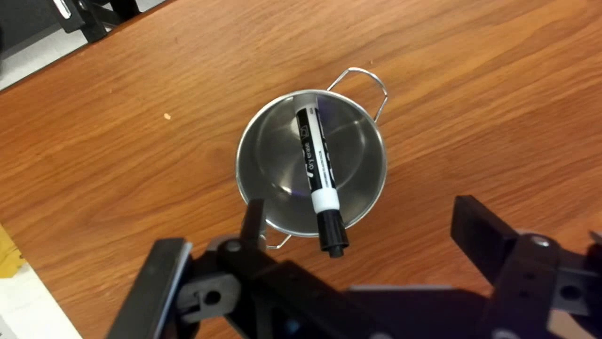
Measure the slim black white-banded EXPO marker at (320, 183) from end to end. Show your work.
True size ~ 11.3 cm
Endpoints: (301, 94), (337, 256)
Size in pixels = sqrt((337 - 301)**2 + (256 - 94)**2) = 166 px
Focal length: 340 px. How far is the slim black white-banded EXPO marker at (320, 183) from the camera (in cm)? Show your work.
Depth = focal length * true size / size in pixels = 340 * 11.3 / 166 = 23.1 cm
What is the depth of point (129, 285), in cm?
33.6
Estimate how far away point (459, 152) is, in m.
0.29
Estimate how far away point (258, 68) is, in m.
0.28
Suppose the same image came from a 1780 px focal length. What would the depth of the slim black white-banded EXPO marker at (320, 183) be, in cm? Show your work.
Depth = focal length * true size / size in pixels = 1780 * 11.3 / 166 = 121.2 cm
